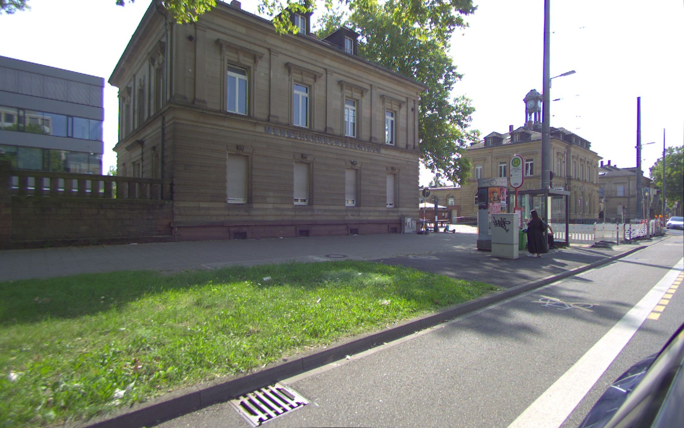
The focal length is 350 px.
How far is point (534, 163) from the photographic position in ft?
144

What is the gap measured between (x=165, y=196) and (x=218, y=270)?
7708 mm

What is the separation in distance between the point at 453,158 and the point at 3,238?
3080 cm

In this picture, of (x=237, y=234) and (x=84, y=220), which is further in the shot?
(x=237, y=234)

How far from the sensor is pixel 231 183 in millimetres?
15678

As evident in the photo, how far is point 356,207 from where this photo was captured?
20.3m

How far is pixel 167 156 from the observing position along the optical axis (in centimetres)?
1450

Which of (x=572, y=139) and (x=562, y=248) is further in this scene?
(x=572, y=139)

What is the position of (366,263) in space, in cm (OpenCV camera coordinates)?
(74, 131, 904)

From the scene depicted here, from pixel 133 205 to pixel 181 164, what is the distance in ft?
7.64

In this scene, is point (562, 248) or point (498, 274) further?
point (562, 248)

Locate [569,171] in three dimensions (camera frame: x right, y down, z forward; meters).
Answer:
(29.98, -4.81, 45.69)

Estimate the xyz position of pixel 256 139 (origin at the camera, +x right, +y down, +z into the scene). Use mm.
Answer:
(-3719, -3111, 16192)

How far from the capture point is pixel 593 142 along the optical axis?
53495 mm

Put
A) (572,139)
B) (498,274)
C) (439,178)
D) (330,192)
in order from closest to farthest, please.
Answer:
1. (498,274)
2. (330,192)
3. (439,178)
4. (572,139)

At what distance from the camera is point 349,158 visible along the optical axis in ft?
65.2

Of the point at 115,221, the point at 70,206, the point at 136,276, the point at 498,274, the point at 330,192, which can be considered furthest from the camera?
the point at 330,192

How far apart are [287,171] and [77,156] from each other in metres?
35.2

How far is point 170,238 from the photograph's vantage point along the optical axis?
13.7 metres

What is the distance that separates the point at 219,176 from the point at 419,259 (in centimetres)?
910

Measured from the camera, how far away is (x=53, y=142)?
125ft

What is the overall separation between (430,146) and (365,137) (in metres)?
10.8

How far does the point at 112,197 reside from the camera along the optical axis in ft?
41.2
